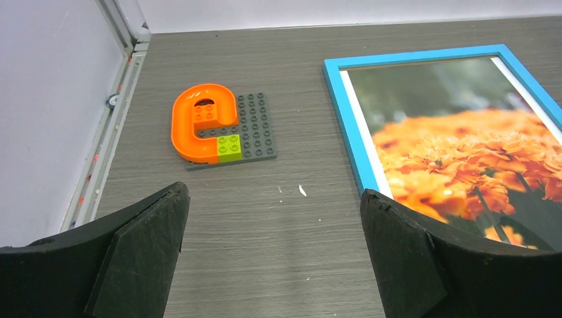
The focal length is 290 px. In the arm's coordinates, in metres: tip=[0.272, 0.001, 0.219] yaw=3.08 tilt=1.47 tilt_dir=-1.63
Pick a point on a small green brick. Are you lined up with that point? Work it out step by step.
Small green brick: pixel (228, 148)
Going straight down, the gripper lands at: (282, 281)
Error right in the image ~ -0.071 m
Error up in the image ~ 0.164 m
Image right, in the arm's axes = (cos(yaw), sin(yaw)) = (cos(3.08), sin(3.08)) = (-0.998, 0.062)
Image up, in the arm's axes = (-sin(yaw), cos(yaw)) = (-0.062, -0.998)
Move = error right * image right + error up * image up = -0.071 * (-0.998, 0.062) + 0.164 * (-0.062, -0.998) = (0.061, -0.168) m
Target = tip + move = (0.272, 0.001) + (0.061, -0.168) = (0.333, -0.167) m
Distance to move = sqrt(0.061**2 + (-0.168)**2) = 0.179 m
Lined up (within 0.02 m)? 0.179 >= 0.02, so no
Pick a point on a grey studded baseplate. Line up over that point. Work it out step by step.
Grey studded baseplate: pixel (254, 130)
Going straight down, the gripper lands at: (282, 281)
Error right in the image ~ -0.039 m
Error up in the image ~ 0.212 m
Image right, in the arm's axes = (cos(yaw), sin(yaw)) = (cos(3.08), sin(3.08)) = (-0.998, 0.062)
Image up, in the arm's axes = (-sin(yaw), cos(yaw)) = (-0.062, -0.998)
Move = error right * image right + error up * image up = -0.039 * (-0.998, 0.062) + 0.212 * (-0.062, -0.998) = (0.026, -0.214) m
Target = tip + move = (0.272, 0.001) + (0.026, -0.214) = (0.298, -0.213) m
Distance to move = sqrt(0.026**2 + (-0.214)**2) = 0.216 m
Lined up to begin with (within 0.02 m)? 0.216 >= 0.02, so no
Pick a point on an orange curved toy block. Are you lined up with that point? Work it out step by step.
Orange curved toy block: pixel (203, 110)
Going straight down, the gripper lands at: (282, 281)
Error right in the image ~ -0.116 m
Error up in the image ~ 0.234 m
Image right, in the arm's axes = (cos(yaw), sin(yaw)) = (cos(3.08), sin(3.08)) = (-0.998, 0.062)
Image up, in the arm's axes = (-sin(yaw), cos(yaw)) = (-0.062, -0.998)
Move = error right * image right + error up * image up = -0.116 * (-0.998, 0.062) + 0.234 * (-0.062, -0.998) = (0.101, -0.241) m
Target = tip + move = (0.272, 0.001) + (0.101, -0.241) = (0.373, -0.240) m
Distance to move = sqrt(0.101**2 + (-0.241)**2) = 0.261 m
Lined up (within 0.02 m)? 0.261 >= 0.02, so no
